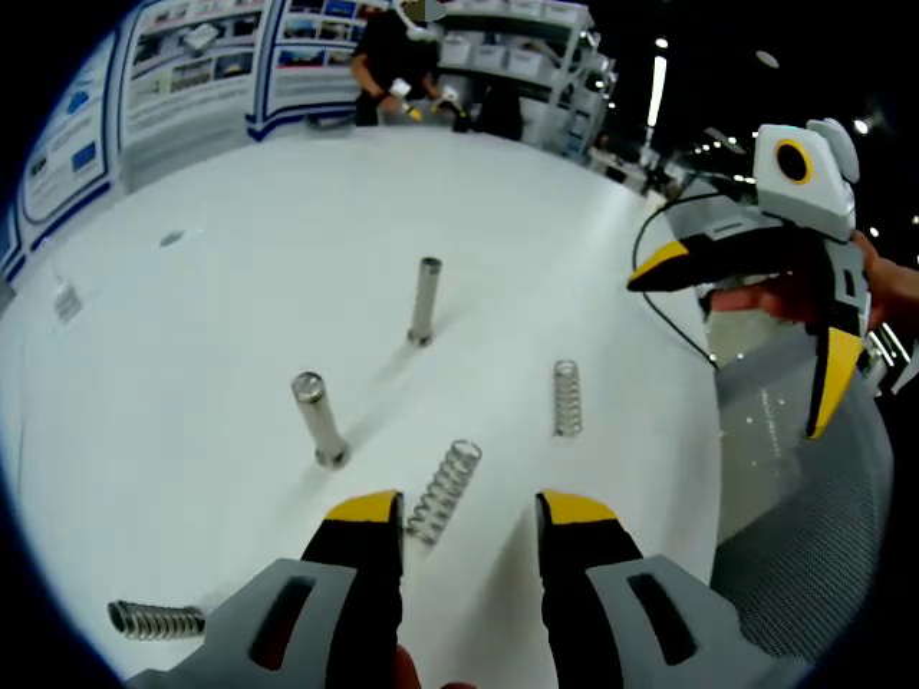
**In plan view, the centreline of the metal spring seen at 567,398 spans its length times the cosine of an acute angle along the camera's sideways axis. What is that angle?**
87°.

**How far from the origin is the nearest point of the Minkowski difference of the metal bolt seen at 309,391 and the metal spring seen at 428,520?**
3.9 cm.

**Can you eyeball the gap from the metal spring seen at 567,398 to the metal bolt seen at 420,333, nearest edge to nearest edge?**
8.1 cm.

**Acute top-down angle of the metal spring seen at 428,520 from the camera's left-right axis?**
64°.

